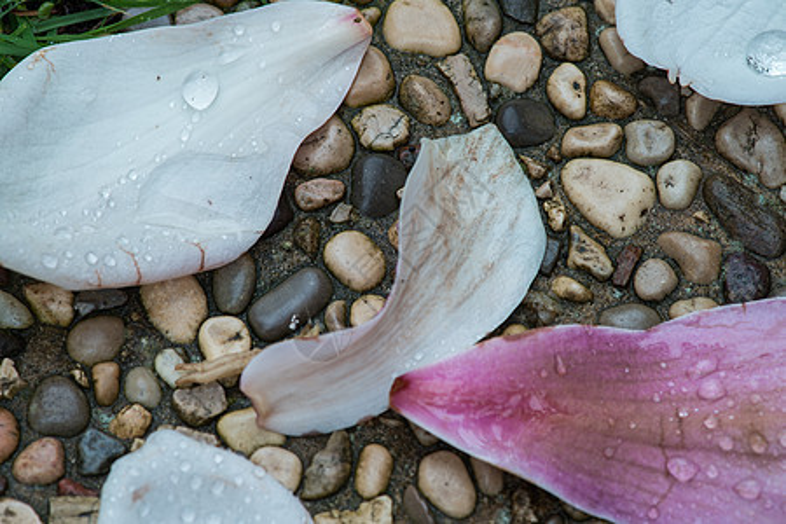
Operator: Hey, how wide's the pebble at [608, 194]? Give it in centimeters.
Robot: 1.5
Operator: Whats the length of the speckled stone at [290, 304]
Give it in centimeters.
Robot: 2.0
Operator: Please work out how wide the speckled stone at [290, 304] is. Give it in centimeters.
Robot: 1.0
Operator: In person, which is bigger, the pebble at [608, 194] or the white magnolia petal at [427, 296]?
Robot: white magnolia petal
